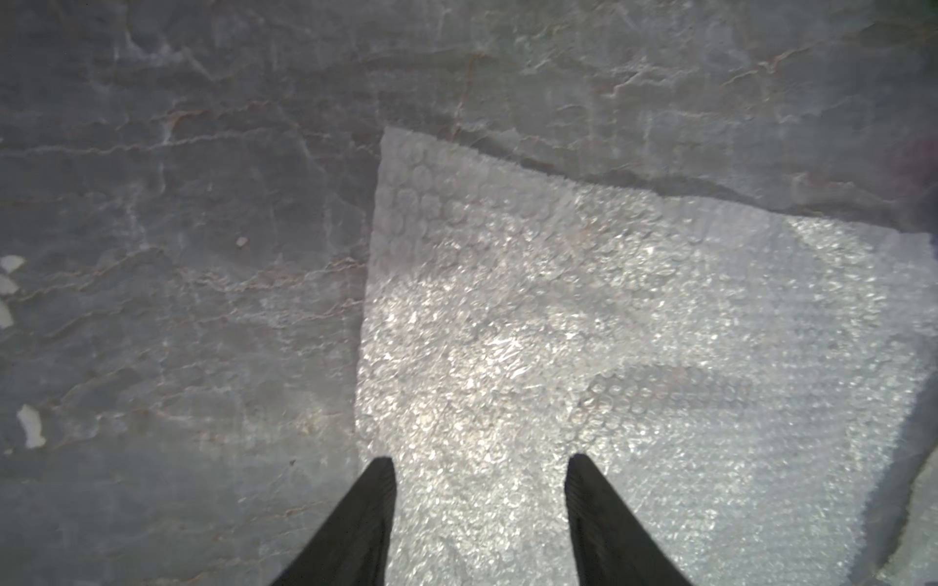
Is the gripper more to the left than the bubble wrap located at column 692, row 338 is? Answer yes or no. Yes
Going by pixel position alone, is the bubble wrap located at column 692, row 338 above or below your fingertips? Above
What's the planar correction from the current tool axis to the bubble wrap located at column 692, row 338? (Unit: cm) 14.0 right; 3.4 down
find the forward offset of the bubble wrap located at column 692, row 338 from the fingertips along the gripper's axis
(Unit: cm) 11.2
